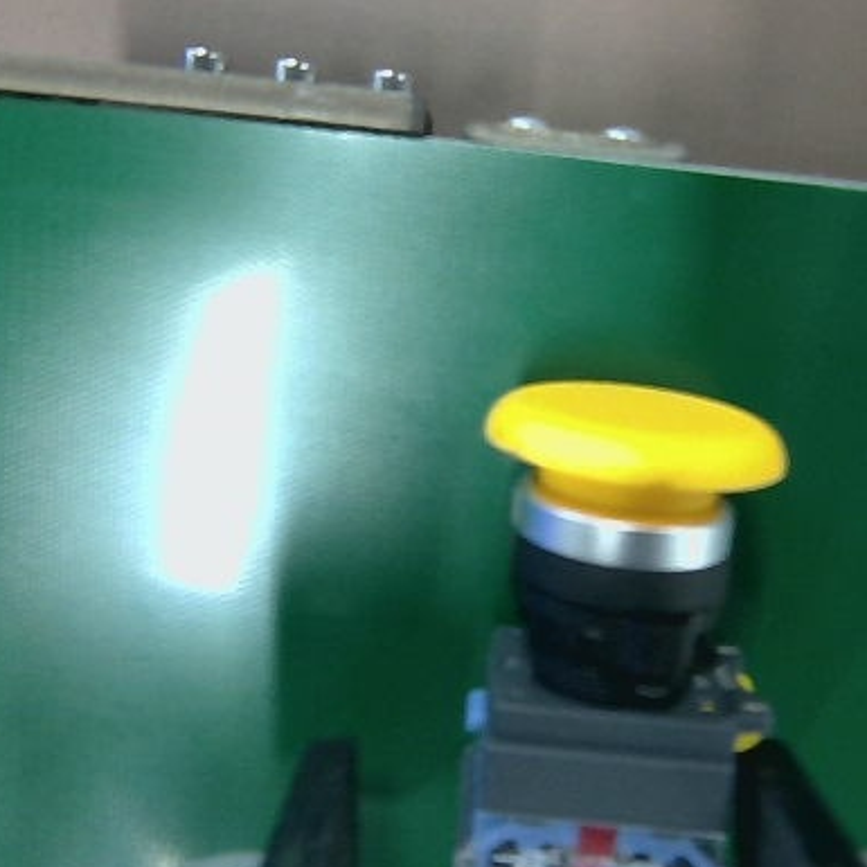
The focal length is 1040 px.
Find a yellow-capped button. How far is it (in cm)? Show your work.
Location: (624, 451)
Edge pixels: (486, 434), (783, 471)
Apparent span = √((783 - 486)² + (471 - 434)²) = 299 px
True span ≈ 4.2 cm
Distance = focal length × true span / apparent span = 1040 × 4.2 / 299 = 14.6 cm
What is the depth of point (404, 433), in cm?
16.1
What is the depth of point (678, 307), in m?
0.157
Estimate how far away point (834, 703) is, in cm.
16.6
